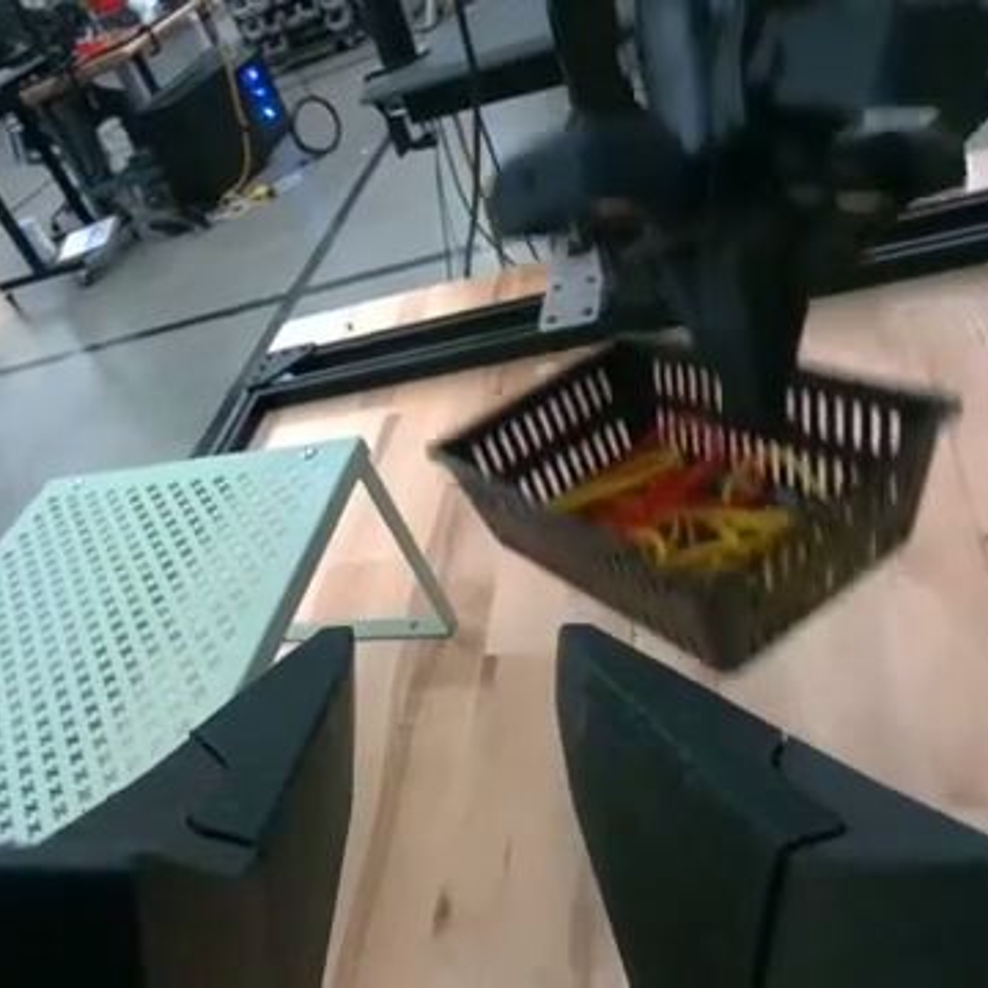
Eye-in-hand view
| the black basket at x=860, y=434 forward distance from tips along the gripper's axis (inches) | 7.5 |
| the black basket lateral side vs the fingertips | right |
